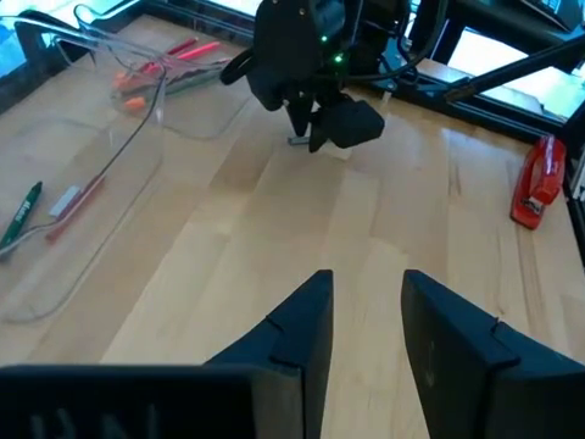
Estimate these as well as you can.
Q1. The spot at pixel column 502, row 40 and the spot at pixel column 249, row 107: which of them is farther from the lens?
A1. spot at pixel column 502, row 40

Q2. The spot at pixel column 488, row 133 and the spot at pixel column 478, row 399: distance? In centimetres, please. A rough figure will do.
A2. 66

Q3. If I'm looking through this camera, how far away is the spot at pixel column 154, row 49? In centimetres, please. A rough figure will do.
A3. 61

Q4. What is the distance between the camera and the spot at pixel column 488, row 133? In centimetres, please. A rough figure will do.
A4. 63

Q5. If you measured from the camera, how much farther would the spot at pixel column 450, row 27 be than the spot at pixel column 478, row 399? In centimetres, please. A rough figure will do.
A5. 87

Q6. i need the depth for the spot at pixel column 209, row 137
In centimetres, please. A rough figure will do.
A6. 51

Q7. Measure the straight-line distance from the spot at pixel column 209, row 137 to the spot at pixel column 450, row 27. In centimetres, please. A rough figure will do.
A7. 74

